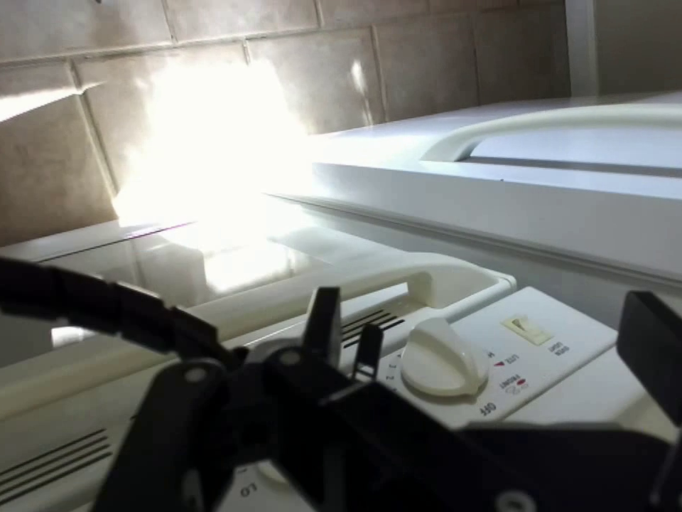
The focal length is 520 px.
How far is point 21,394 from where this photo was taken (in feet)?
0.821

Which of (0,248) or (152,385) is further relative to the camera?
(0,248)

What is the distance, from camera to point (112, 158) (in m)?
0.977

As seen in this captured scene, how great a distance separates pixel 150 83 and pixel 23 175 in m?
0.263

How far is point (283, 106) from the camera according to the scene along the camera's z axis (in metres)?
1.132

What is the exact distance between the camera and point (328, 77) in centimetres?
117.8

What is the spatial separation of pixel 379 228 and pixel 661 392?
0.500 meters

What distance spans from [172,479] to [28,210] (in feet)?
3.241

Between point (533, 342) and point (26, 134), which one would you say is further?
point (26, 134)

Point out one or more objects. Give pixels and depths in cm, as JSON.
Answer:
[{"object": "knob", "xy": [442, 359], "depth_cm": 28.4}, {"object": "oven door handle", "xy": [380, 275], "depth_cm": 34.4}, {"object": "small cream rocker switch", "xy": [528, 329], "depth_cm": 33.1}]

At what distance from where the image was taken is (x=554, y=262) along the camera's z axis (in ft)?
1.310

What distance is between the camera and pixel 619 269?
35.1cm

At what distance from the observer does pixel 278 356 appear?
11.6 centimetres

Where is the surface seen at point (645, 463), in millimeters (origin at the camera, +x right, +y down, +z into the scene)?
(51, 35, 83)

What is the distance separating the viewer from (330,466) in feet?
0.317

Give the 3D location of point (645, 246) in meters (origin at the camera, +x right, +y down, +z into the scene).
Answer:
(0.196, -0.006, 0.321)

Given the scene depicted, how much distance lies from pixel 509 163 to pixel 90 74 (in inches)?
30.59

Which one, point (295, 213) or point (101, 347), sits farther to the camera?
point (295, 213)
